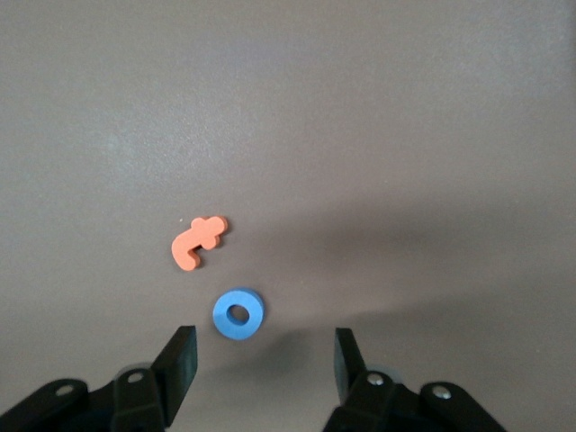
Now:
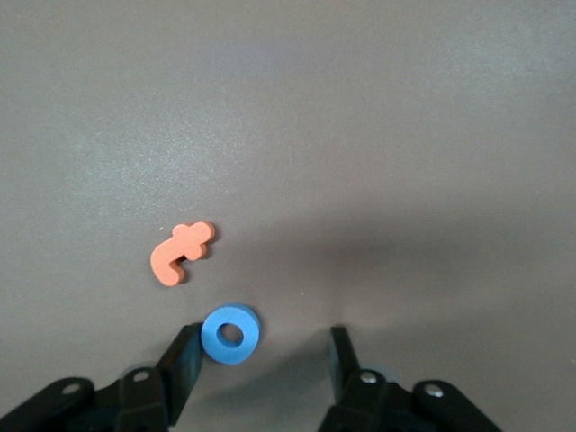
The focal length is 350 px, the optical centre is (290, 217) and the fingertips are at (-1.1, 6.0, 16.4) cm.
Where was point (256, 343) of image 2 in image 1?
[260, 322]
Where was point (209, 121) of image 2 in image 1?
[225, 126]
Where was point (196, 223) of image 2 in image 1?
[212, 217]
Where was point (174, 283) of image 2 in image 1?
[191, 268]
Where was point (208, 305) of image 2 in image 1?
[219, 288]
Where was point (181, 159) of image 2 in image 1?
[200, 160]
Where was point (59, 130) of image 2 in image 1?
[94, 131]
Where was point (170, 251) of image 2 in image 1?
[188, 241]
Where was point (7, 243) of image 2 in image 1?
[48, 227]
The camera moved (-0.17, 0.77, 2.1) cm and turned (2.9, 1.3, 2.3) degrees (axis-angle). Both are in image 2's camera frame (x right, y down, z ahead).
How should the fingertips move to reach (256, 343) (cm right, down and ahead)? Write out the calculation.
In image 1: (260, 322)
Lens distortion: small
Corrected for the turn = (260, 322) rotated by (-2.9, -1.3, -2.3) degrees = (256, 343)
Shift in x = 256 - 256 = 0 px, too small to triangulate
Depth: about 15.0 cm
Right of the camera = (x - centre x) * depth / focal length = (256 - 290) * 15.0 / 350 = -1.5 cm
Down from the camera = (y - centre y) * depth / focal length = (343 - 217) * 15.0 / 350 = 5.4 cm
Offset = (right, down, depth) - fingertips = (-1.5, 5.4, 15.0) - (-1.1, 6.0, 16.4) = (-0.4, -0.6, -1.4) cm
Between the fingers? yes
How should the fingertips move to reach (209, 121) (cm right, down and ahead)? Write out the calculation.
In image 1: (225, 126)
Lens distortion: small
Corrected for the turn = (225, 126) rotated by (-2.9, -1.3, -2.3) degrees = (214, 147)
Shift in y = 147 - 121 = 26 px
Pixels from centre = 147 - 217 = -70 px
Depth = (focal length * move down - pixels from centre * move ahead) / shift = (350 * 0.77 - (-70) * 2.1) / 26 = (269.5 - (-147)) / 26 = 416.5 / 26 = 16.0 cm
Right of the camera = (x - centre x) * depth / focal length = (209 - 290) * 16.0 / 350 = -3.7 cm
Down from the camera = (y - centre y) * depth / focal length = (121 - 217) * 16.0 / 350 = -4.4 cm
Offset = (right, down, depth) - fingertips = (-3.7, -4.4, 16.0) - (-1.1, 6.0, 16.4) = (-2.6, -10.4, -0.4) cm
Between the fingers? no
